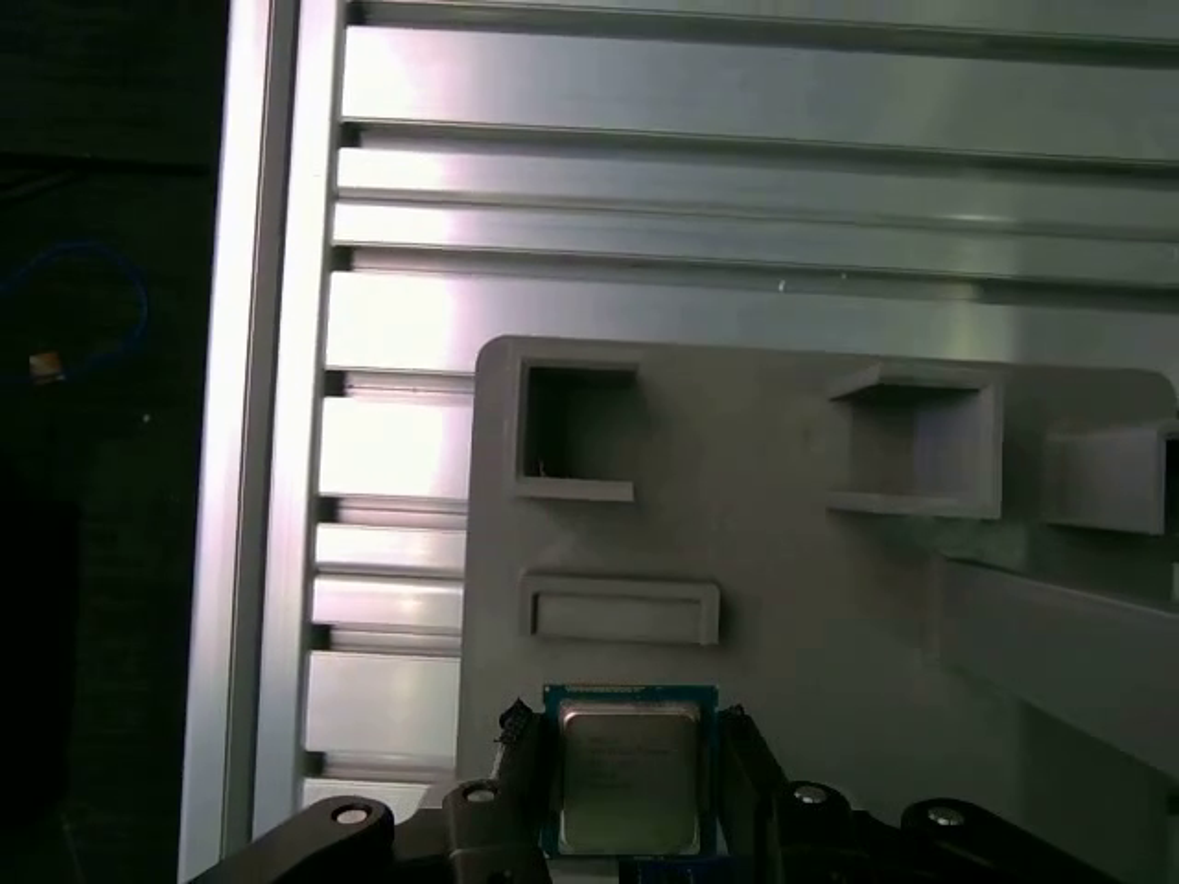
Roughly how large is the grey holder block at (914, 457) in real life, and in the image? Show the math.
True size ≈ 3.8 cm
Endpoints: (913, 515), (917, 366)
Size in the image = √((917 − 913)² + (515 − 366)²) = 149 px
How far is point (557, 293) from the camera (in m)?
0.23
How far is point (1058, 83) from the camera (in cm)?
23.3
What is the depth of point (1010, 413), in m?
0.22
